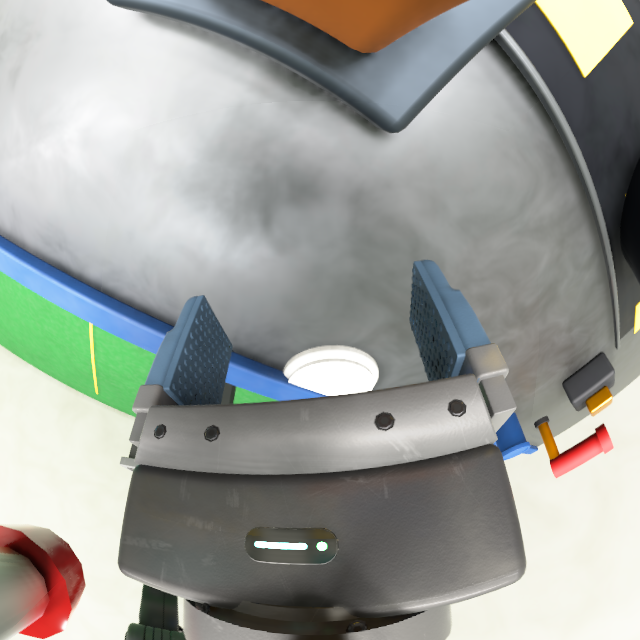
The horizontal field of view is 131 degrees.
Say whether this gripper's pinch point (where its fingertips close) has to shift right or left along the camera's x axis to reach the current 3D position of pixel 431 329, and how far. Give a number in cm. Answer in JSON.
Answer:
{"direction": "right", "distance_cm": 4.7}

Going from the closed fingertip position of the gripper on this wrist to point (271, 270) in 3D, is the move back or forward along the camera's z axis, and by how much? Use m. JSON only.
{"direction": "forward", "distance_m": 0.064}

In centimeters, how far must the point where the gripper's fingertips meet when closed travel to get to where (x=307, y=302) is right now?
8.6

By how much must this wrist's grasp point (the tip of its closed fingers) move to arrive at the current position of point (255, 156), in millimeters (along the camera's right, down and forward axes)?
(-33, -88, 7)

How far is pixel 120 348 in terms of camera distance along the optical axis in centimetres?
154.8

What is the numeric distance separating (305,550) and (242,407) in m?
0.039

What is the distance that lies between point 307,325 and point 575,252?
26.5cm

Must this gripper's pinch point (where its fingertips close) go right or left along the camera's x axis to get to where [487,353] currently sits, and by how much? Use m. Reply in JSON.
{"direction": "right", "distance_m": 0.054}

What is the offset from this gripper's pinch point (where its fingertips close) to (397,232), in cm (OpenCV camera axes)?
(5.6, -5.3, 4.5)

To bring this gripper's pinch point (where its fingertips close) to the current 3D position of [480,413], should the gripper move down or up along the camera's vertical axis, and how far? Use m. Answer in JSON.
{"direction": "down", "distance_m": 0.028}

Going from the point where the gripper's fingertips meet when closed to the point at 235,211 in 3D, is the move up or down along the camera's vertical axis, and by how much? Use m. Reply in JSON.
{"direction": "up", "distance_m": 0.063}

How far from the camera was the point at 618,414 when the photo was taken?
0.673m

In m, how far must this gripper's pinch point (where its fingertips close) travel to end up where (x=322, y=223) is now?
0.069

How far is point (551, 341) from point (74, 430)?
3204 millimetres

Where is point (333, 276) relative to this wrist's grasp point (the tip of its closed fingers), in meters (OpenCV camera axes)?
(0.014, -0.026, 0.069)

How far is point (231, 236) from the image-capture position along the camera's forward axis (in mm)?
174

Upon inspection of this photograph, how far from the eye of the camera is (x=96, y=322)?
0.199m

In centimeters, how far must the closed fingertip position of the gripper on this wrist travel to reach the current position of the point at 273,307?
9.4

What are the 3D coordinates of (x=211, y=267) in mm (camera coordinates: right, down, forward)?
(-79, -38, 190)

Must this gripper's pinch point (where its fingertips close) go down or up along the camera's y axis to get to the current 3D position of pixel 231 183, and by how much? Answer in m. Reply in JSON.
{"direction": "up", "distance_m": 0.076}
